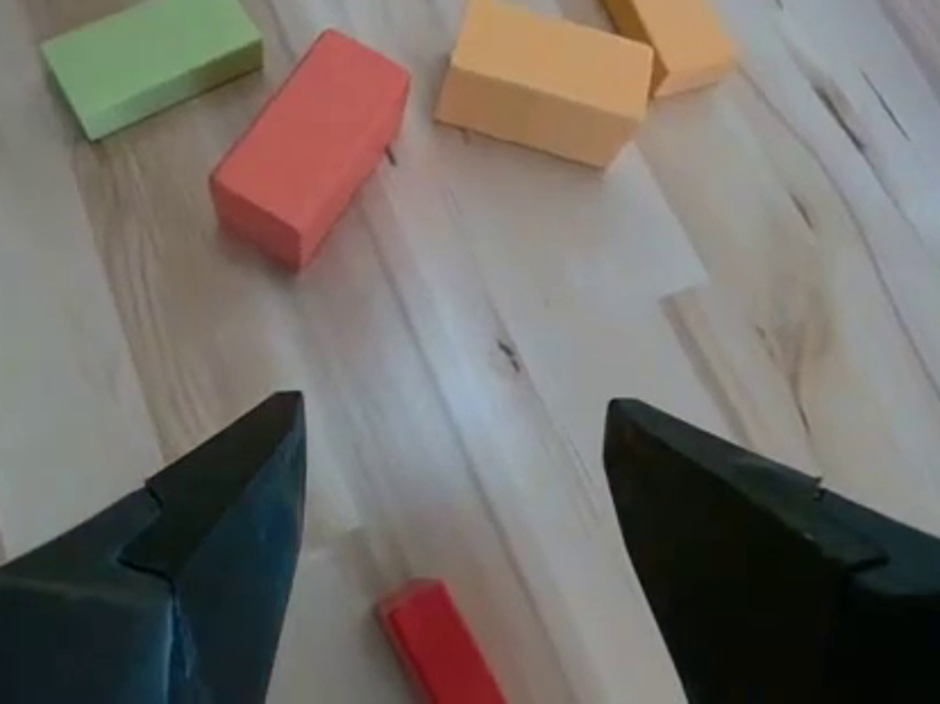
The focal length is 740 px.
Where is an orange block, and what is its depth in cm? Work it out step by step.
Position in the image: (289, 173)
Opposite edges: (246, 239), (374, 52)
Apparent size = sqrt((374 - 246)**2 + (239 - 52)**2) = 227 px
Real size ~ 6.5 cm
Distance from the camera = focal length * real size / apparent size = 740 * 6.5 / 227 = 21.2 cm
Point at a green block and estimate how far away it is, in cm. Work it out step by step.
Position in the image: (160, 53)
Opposite edges: (63, 94), (246, 14)
Apparent size = sqrt((246 - 63)**2 + (94 - 14)**2) = 200 px
Real size ~ 6.0 cm
Distance from the camera = focal length * real size / apparent size = 740 * 6.0 / 200 = 22.2 cm
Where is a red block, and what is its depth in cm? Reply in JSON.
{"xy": [421, 616], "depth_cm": 16.6}
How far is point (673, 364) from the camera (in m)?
0.23
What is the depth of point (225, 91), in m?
0.24
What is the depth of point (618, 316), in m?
0.23
